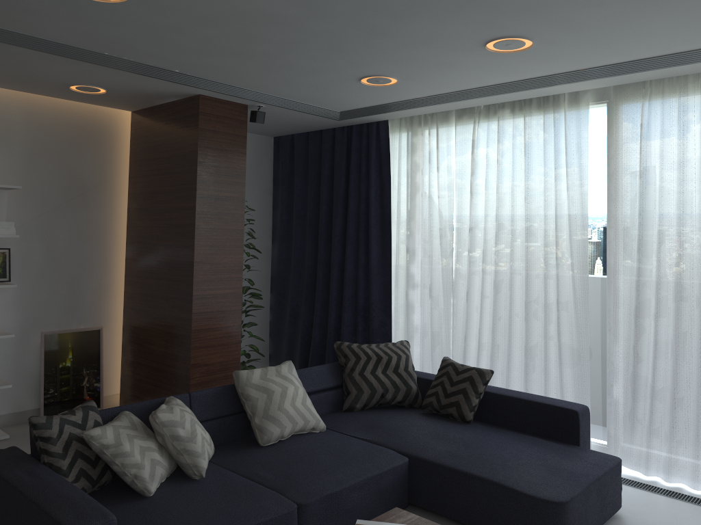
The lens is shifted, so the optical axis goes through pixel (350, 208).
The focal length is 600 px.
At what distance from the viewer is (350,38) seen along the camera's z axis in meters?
3.22

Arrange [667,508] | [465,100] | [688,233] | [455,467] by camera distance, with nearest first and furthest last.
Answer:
[455,467] → [667,508] → [688,233] → [465,100]

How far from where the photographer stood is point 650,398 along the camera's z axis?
3.85 metres

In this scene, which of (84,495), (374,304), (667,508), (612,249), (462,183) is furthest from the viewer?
(374,304)

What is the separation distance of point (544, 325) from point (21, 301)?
3974mm

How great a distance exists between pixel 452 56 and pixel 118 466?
2.71 metres

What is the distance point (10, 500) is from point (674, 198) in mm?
3903

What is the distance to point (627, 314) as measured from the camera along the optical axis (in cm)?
401

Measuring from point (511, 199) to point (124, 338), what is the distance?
339 cm

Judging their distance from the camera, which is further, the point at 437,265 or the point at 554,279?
the point at 437,265

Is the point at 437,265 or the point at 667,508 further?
the point at 437,265

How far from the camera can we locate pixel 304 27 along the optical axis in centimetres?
307

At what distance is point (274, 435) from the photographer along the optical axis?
337 centimetres

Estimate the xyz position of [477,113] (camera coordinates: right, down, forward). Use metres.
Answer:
(1.02, -0.77, 4.87)

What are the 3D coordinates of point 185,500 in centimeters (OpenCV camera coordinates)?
(-72, 128, 264)

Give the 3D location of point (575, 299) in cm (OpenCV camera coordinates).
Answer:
(158, 64, 426)

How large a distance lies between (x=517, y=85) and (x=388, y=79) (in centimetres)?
88

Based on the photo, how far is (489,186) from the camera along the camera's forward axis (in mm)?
4783

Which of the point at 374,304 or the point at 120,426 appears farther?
the point at 374,304

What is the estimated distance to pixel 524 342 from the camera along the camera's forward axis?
4486 mm

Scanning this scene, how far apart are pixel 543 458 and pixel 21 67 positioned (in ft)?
13.0

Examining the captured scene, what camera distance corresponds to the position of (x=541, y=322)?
176 inches

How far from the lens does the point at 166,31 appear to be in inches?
125
